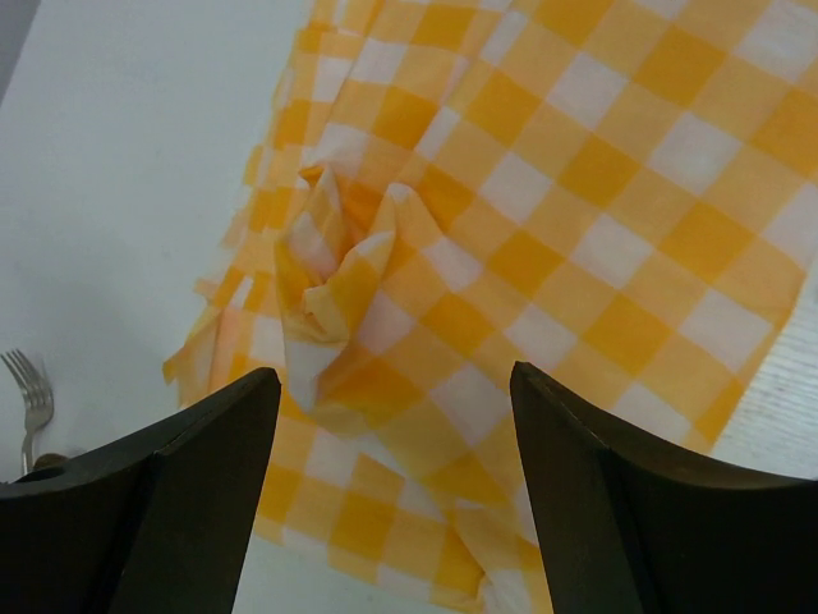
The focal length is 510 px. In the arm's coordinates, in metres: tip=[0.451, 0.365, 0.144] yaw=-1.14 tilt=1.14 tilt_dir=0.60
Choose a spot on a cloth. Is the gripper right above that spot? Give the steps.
Cloth: pixel (564, 186)
Spot straight below the gripper: (436, 386)
Offset right in the picture ≈ 0.050 m
Offset up in the picture ≈ 0.086 m
Picture right, in the arm's axes = (cos(yaw), sin(yaw)) = (cos(-1.14), sin(-1.14)) = (0.418, -0.909)
Picture up, in the arm's axes = (-sin(yaw), cos(yaw)) = (0.909, 0.418)
Move = offset right * picture right + offset up * picture up = 0.050 * (0.418, -0.909) + 0.086 * (0.909, 0.418) = (0.099, -0.010) m
Goal = tip + move = (0.451, 0.365) + (0.099, -0.010) = (0.550, 0.355) m
Length of the move = sqrt(0.099^2 + (-0.010)^2) = 0.100 m
Lined up (within 0.02 m)? 0.100 >= 0.02, so no
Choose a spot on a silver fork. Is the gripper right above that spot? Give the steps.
Silver fork: pixel (38, 395)
Spot straight below the gripper: (436, 386)
Offset right in the picture ≈ -0.320 m
Offset up in the picture ≈ 0.011 m
Picture right, in the arm's axes = (cos(yaw), sin(yaw)) = (cos(-1.14), sin(-1.14)) = (0.418, -0.909)
Picture up, in the arm's axes = (-sin(yaw), cos(yaw)) = (0.909, 0.418)
Move = offset right * picture right + offset up * picture up = -0.320 * (0.418, -0.909) + 0.011 * (0.909, 0.418) = (-0.124, 0.295) m
Goal = tip + move = (0.451, 0.365) + (-0.124, 0.295) = (0.327, 0.660) m
Length of the move = sqrt((-0.124)^2 + 0.295^2) = 0.320 m
Lined up (within 0.02 m)? 0.320 >= 0.02, so no
